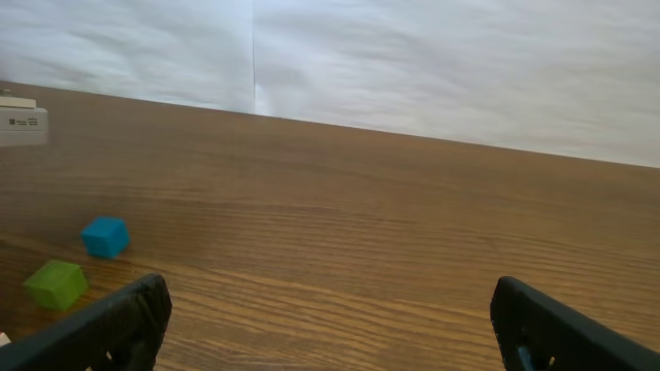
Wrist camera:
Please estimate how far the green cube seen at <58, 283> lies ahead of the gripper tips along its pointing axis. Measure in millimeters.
116 millimeters

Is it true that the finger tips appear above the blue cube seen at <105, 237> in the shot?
no

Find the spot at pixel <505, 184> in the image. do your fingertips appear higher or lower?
lower

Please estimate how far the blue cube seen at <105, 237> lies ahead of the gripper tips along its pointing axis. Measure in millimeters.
176 millimeters

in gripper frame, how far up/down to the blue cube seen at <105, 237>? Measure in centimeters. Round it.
down 11 centimeters

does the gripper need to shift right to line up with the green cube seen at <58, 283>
no

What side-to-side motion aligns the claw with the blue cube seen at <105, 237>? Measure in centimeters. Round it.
left 21 centimeters

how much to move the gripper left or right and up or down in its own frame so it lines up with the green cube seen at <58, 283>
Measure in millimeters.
left 211 millimeters, then down 113 millimeters

